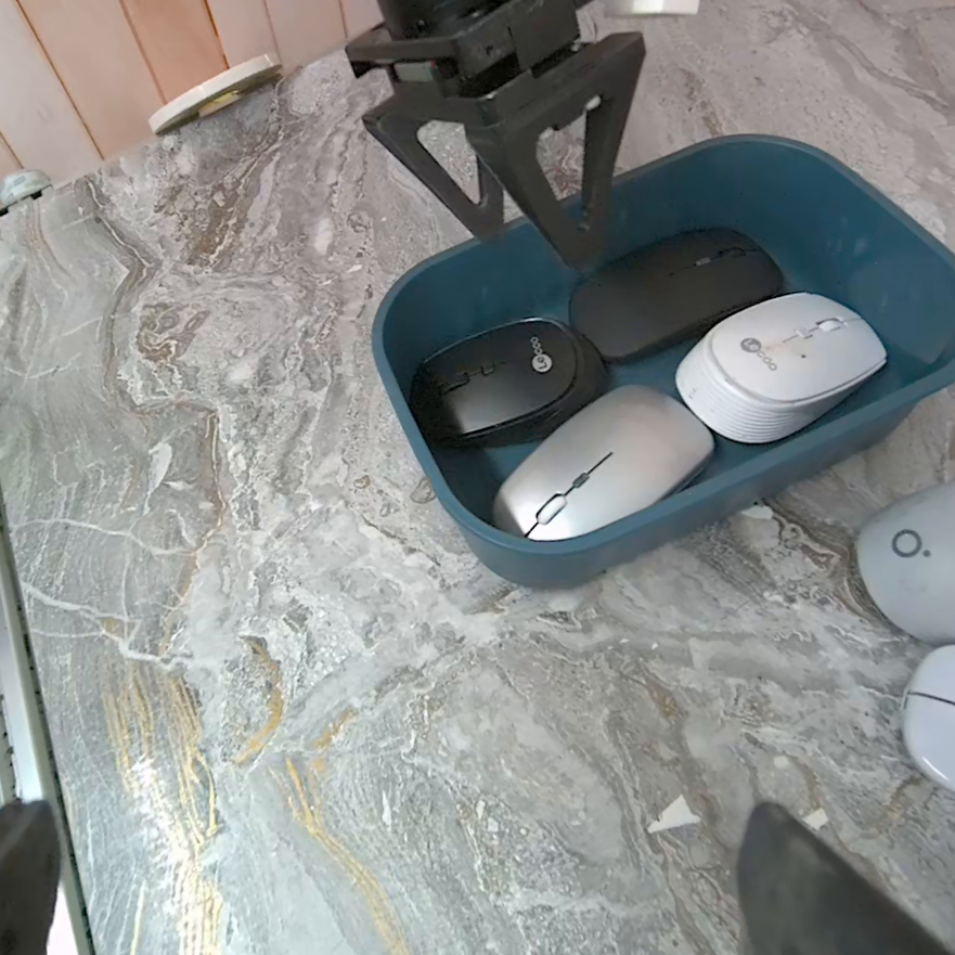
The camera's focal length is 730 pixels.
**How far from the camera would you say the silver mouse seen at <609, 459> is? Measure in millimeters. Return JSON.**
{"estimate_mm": 334}

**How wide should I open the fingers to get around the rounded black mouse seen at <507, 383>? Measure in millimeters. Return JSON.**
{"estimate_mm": 59}

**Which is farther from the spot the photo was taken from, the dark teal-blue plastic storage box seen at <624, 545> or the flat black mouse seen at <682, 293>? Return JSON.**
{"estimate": "flat black mouse"}

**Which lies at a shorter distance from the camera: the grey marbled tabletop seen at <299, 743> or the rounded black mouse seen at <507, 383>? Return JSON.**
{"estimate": "grey marbled tabletop"}

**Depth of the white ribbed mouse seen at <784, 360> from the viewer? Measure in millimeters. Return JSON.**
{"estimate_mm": 338}

